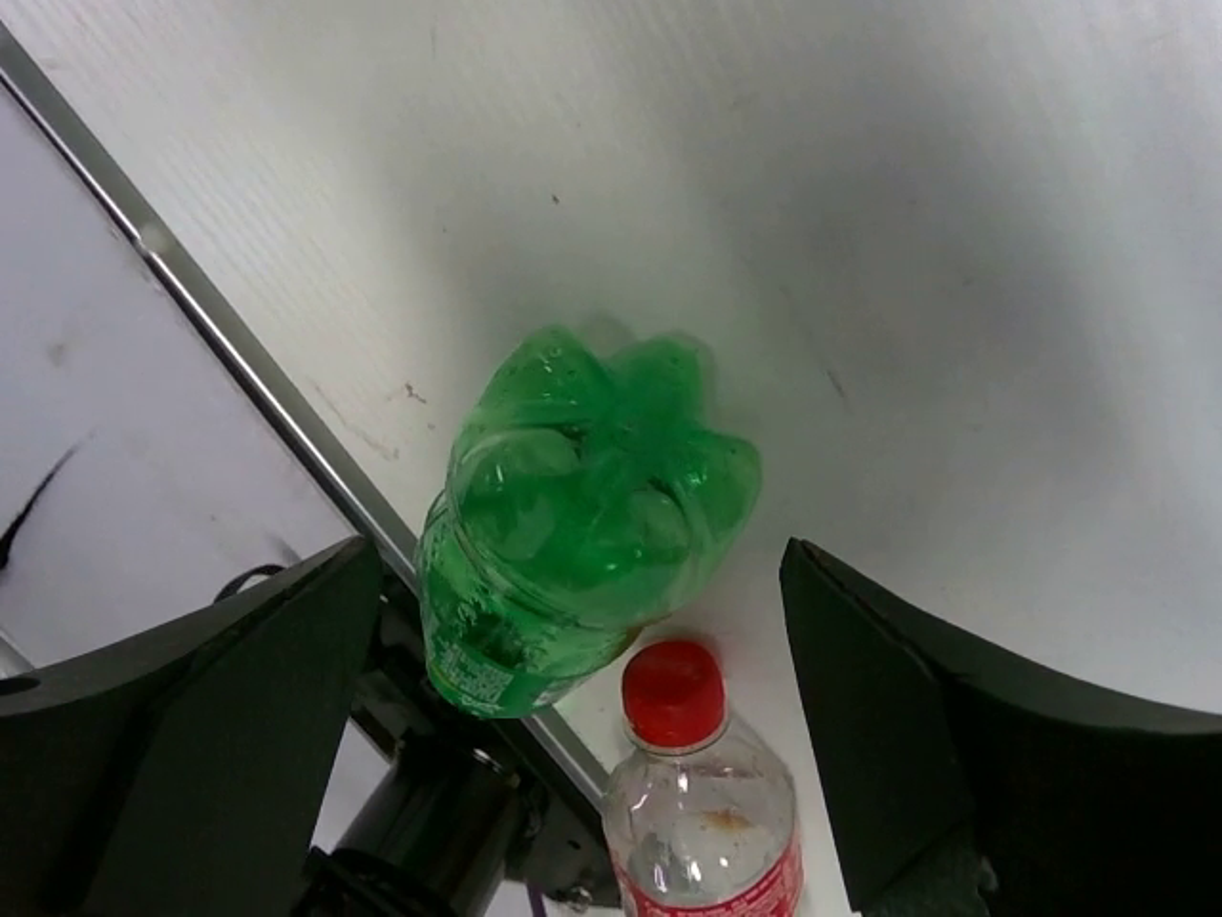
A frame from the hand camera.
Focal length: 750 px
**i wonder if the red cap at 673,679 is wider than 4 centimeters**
nope

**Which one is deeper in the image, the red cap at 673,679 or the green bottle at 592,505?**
Looking at the green bottle at 592,505 and the red cap at 673,679, the one further back is the red cap.

